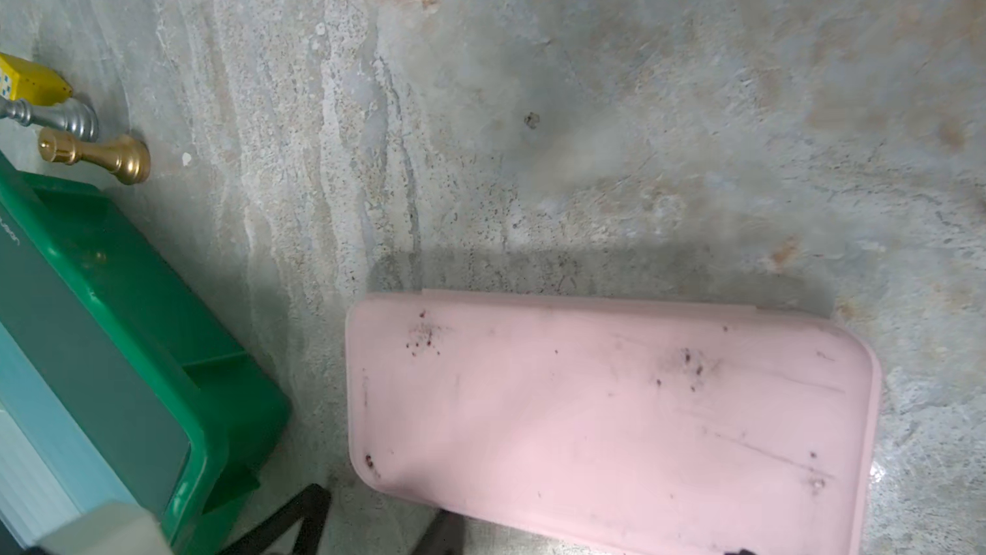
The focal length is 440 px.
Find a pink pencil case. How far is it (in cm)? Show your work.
Location: (657, 431)
Edge pixels: (348, 392), (870, 464)
Size in pixels = √((870 - 348)² + (464 - 392)²) = 527 px
True size ≈ 19.0 cm
Depth = focal length · true size / size in pixels = 440 · 19.0 / 527 = 15.9 cm
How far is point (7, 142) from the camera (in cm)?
31.3
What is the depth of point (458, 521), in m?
0.205
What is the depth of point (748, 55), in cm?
15.1
